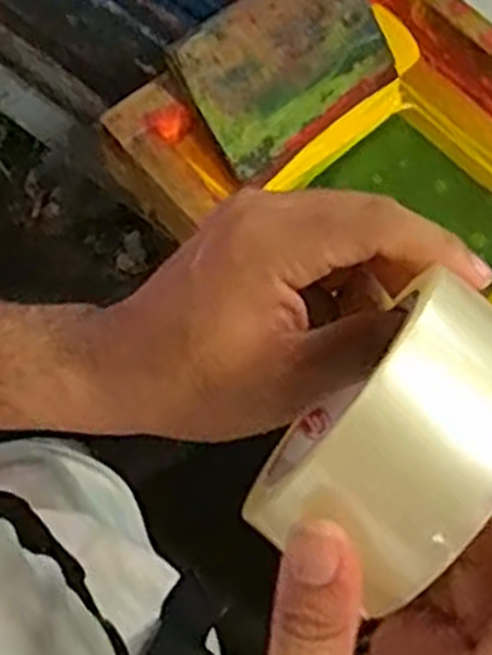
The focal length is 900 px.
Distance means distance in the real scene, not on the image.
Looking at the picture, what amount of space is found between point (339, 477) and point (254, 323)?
0.225ft

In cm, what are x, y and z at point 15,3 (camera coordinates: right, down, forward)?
(-17.0, -23.8, 64.0)

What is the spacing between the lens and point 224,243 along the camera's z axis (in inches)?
12.07

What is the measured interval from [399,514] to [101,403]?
0.120 meters

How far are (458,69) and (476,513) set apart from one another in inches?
16.14

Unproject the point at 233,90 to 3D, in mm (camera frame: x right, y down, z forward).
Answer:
(-8, -143, 531)

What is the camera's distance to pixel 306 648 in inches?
10.14

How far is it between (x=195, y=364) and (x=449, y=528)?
100mm

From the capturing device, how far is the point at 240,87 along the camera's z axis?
0.532 m

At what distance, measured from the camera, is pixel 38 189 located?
5.483 ft

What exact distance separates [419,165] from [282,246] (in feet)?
1.017

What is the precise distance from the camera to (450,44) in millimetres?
580

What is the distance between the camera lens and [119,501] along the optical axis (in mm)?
672

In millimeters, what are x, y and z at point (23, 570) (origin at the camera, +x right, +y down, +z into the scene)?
(-88, 94, 382)

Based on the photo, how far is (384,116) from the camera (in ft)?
1.954

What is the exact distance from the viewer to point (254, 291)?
12.04 inches

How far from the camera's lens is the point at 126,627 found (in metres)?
0.469
